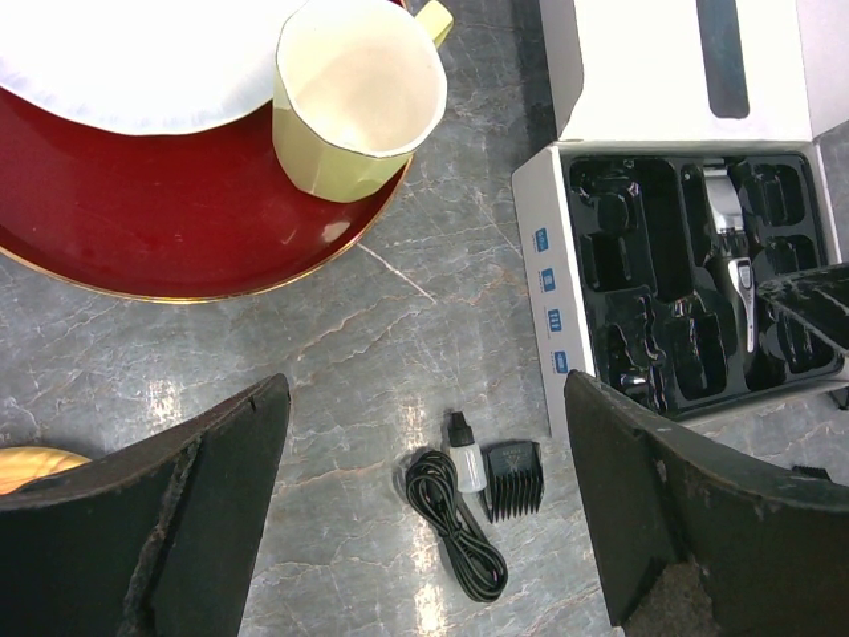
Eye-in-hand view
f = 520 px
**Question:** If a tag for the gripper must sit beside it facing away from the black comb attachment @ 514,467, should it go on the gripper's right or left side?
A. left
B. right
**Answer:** A. left

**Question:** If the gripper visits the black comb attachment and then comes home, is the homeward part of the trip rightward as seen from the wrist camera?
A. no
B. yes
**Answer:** A. no

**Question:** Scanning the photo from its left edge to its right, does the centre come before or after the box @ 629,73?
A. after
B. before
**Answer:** B. before

